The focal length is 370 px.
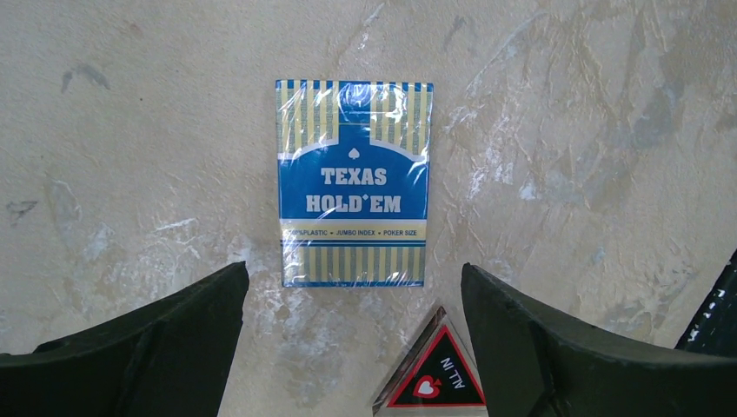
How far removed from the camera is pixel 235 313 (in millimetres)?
134

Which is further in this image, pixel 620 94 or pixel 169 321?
pixel 620 94

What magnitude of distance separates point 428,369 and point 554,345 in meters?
0.134

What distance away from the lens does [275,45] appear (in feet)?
0.544

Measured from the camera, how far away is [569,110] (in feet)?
0.589

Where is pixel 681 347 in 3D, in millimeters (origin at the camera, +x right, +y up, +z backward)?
(175, -77, -210)

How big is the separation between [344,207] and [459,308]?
0.087 m

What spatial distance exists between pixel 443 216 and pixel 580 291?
3.46 inches

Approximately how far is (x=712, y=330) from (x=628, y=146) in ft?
0.390

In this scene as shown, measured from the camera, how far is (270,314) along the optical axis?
0.193m

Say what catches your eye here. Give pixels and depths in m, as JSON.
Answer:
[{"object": "pale mottled table", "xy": [130, 130], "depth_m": 0.170}, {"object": "blue card deck", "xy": [354, 182], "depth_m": 0.160}, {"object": "dark triangular marker", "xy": [430, 378], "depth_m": 0.198}]

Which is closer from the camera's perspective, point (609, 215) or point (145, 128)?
point (145, 128)

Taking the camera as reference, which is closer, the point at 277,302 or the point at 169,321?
the point at 169,321

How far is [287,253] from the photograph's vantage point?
0.165 m

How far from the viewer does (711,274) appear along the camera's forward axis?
203 millimetres

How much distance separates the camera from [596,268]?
198 mm

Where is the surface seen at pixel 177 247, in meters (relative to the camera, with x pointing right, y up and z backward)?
(-0.097, -0.017, -0.183)

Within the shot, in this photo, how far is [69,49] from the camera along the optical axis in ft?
0.529
